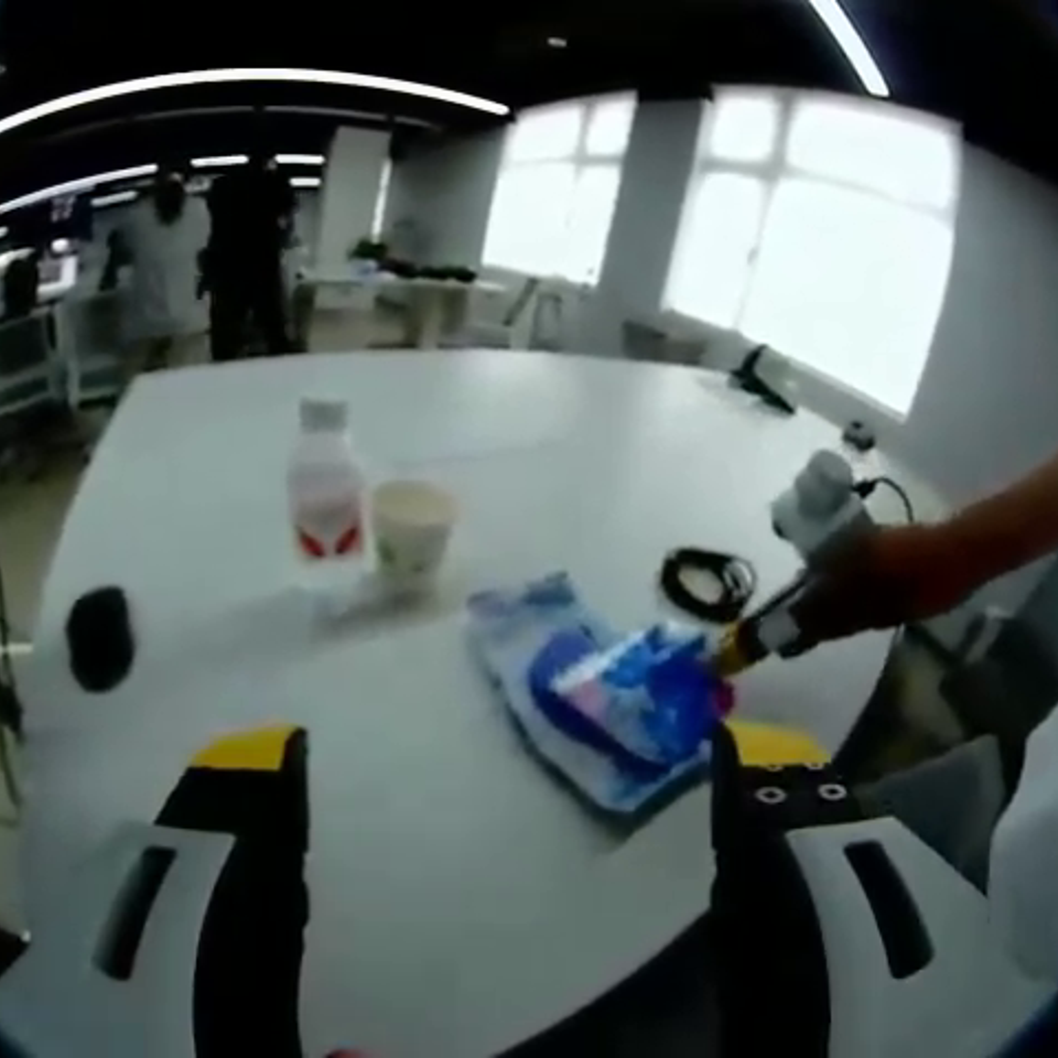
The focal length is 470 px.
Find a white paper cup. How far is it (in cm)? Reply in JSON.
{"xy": [415, 512], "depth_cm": 36.2}
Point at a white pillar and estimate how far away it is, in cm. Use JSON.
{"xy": [355, 164], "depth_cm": 416.4}
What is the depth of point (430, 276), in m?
3.289
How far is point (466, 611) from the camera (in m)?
0.393
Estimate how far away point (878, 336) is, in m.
1.712
